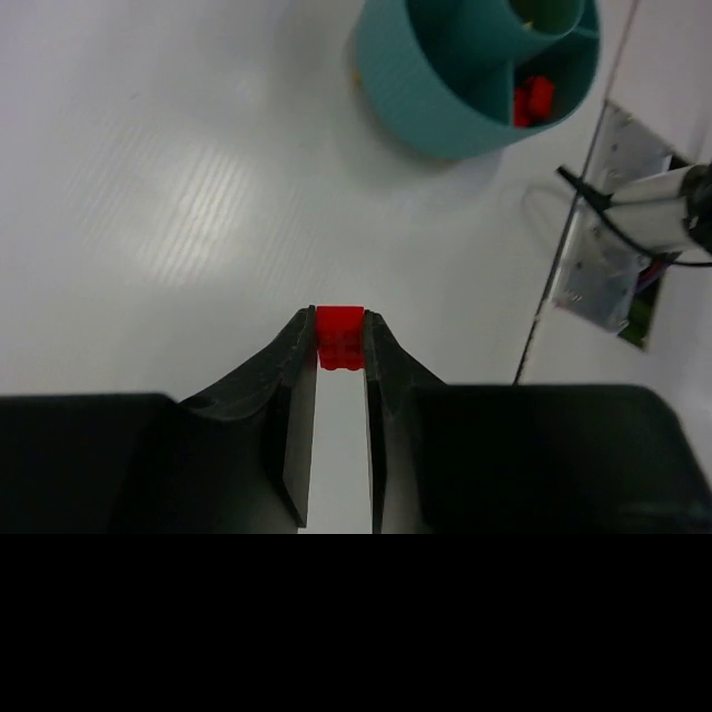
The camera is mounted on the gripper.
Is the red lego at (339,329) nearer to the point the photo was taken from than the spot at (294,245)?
yep

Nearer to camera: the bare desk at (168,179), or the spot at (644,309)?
bare desk at (168,179)

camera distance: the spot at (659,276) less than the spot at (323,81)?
nope

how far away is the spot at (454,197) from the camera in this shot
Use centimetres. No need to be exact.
35

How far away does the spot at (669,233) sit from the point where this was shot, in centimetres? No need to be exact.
34

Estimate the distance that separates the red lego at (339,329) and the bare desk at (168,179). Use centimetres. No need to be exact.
19

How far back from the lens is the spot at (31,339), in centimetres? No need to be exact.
24

